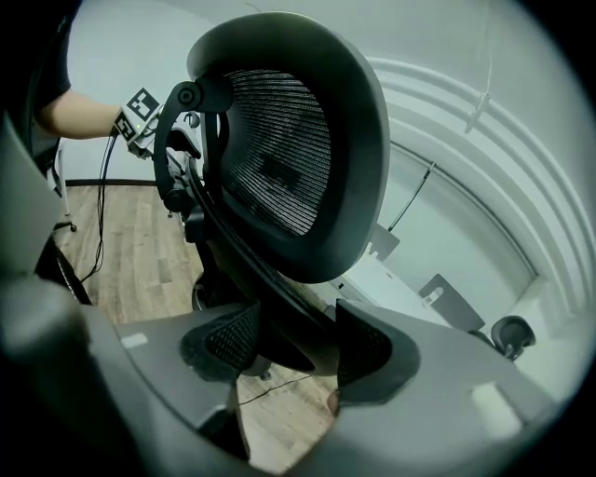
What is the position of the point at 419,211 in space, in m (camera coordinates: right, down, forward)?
(1.088, -0.223, 1.030)

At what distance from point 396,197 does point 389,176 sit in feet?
0.71

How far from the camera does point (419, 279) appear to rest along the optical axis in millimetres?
1045

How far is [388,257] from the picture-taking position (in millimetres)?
1218

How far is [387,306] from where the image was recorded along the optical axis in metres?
0.62

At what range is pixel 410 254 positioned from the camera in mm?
1100

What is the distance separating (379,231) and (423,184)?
2.106 feet

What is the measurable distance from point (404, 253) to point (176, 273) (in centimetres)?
197.9

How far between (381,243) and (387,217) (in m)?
0.36

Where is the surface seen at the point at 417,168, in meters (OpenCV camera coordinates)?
(1.090, -0.620, 0.988)

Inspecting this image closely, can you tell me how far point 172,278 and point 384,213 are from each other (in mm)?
1919

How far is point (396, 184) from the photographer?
113.3cm

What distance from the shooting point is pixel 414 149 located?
0.93 metres

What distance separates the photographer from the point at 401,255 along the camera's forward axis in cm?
114.7

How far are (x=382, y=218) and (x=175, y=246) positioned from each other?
198.9 centimetres

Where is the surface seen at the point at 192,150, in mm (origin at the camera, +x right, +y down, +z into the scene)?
(-237, -190, 241)

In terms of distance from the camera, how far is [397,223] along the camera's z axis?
1.16m

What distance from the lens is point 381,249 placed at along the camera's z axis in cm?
104.7
